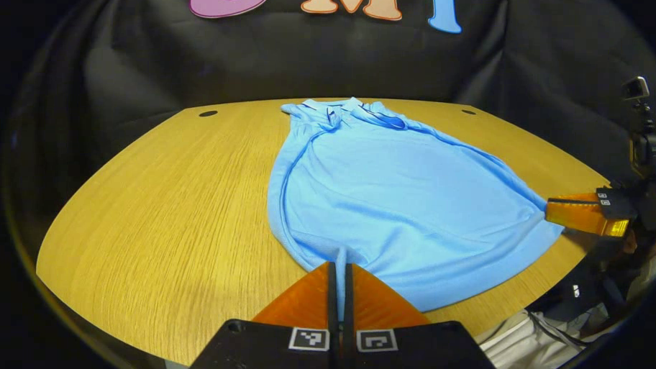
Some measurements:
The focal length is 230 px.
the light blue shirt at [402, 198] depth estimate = 23 centimetres
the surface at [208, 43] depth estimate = 51 centimetres
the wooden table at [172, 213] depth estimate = 20 centimetres
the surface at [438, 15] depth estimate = 54 centimetres
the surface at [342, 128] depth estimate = 41 centimetres
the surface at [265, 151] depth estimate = 33 centimetres
